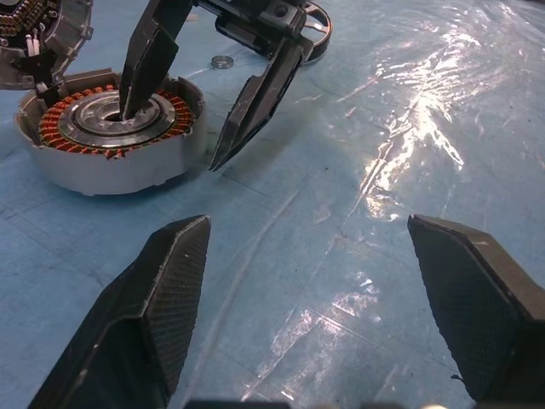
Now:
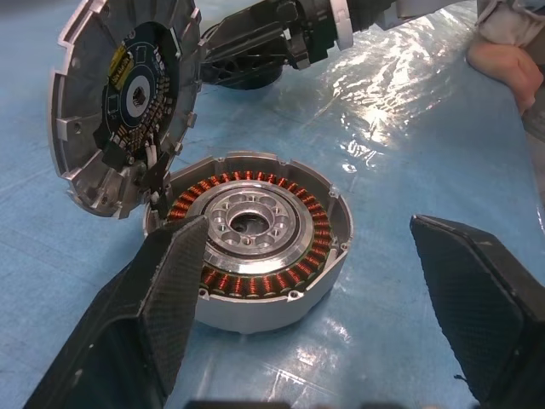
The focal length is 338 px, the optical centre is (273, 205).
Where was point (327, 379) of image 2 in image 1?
[342, 317]
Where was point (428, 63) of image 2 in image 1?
[479, 52]
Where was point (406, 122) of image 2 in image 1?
[448, 103]
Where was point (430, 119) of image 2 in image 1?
[474, 104]
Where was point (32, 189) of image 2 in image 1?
hidden
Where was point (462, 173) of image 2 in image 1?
[503, 155]
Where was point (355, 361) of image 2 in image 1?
[371, 306]
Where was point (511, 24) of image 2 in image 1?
out of view
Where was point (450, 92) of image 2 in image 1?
[500, 80]
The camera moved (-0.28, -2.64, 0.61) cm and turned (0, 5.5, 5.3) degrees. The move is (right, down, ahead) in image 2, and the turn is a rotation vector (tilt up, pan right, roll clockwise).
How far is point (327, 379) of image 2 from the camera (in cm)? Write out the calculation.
Same point in image 1: (342, 317)
Lens distortion: small
Corrected for the turn = (342, 317) rotated by (0, -5.5, -5.3) degrees = (319, 310)
Shift in y = 310 - 379 = -69 px
Pixels from centre = 310 - 205 = 105 px
Depth = (focal length * move down - pixels from centre * move ahead) / shift = (338 * (-2.64) - 105 * 0.61) / (-69) = (-892.32 - 64.05) / (-69) = -956.37 / (-69) = 13.9 cm
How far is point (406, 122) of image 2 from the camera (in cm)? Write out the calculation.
Same point in image 1: (448, 103)
Lens distortion: small
Corrected for the turn = (448, 103) rotated by (0, -5.5, -5.3) degrees = (399, 94)
Shift in y = 94 - 122 = -28 px
Pixels from centre = 94 - 205 = -111 px
Depth = (focal length * move down - pixels from centre * move ahead) / shift = (338 * (-2.64) - (-111) * 0.61) / (-28) = (-892.32 - (-67.71)) / (-28) = -824.61 / (-28) = 29.5 cm
